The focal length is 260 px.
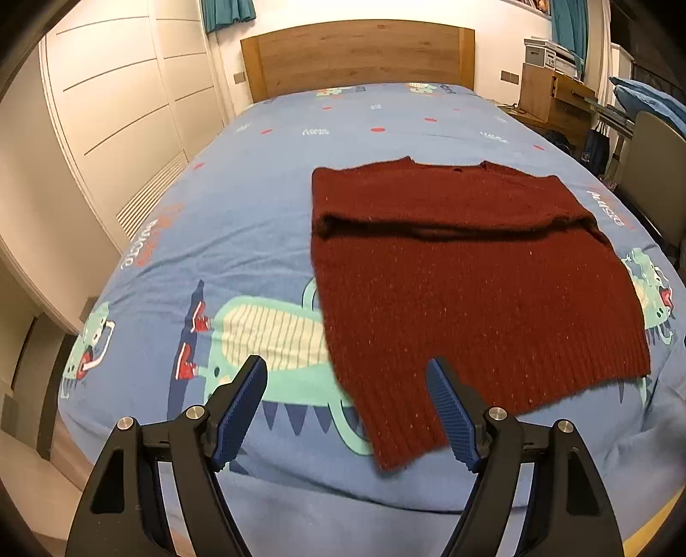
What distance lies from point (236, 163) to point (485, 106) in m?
1.27

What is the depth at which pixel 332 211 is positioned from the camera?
32.8 centimetres

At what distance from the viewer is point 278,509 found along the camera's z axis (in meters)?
0.17

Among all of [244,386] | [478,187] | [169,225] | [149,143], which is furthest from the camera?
[149,143]

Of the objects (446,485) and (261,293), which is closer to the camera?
(446,485)

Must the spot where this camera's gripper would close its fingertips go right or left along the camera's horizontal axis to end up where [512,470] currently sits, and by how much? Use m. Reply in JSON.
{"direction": "right", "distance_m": 0.044}

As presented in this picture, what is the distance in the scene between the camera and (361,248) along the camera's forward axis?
0.33 meters

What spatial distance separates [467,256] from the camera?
30.3 cm

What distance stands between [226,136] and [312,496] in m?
1.16

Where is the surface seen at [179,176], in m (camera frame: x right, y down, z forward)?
(-0.528, -0.362, 0.667)

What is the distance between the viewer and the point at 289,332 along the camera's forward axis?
0.918 ft

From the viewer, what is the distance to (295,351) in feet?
0.87

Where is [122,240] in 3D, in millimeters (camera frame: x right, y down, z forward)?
(-866, -194, 750)

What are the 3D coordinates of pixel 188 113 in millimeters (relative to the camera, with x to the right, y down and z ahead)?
(-908, -1025, 1079)

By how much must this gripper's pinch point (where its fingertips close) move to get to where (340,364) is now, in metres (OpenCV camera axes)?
(-0.004, 0.035, 0.110)

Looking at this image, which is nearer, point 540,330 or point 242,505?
point 242,505

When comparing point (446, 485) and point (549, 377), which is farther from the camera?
point (549, 377)

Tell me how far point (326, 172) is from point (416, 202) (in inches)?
7.40

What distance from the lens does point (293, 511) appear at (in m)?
0.17

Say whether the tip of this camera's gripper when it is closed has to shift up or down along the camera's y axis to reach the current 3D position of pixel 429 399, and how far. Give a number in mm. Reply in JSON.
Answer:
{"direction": "down", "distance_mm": 63}

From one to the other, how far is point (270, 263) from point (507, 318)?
301 mm

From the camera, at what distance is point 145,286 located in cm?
36.2

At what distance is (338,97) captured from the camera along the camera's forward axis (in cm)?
109.8

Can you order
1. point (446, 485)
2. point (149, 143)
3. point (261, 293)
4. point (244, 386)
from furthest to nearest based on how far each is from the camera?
point (149, 143) > point (261, 293) > point (446, 485) > point (244, 386)

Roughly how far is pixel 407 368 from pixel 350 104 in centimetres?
112.7

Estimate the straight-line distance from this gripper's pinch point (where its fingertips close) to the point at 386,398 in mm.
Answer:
111

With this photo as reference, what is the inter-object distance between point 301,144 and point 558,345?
0.71m
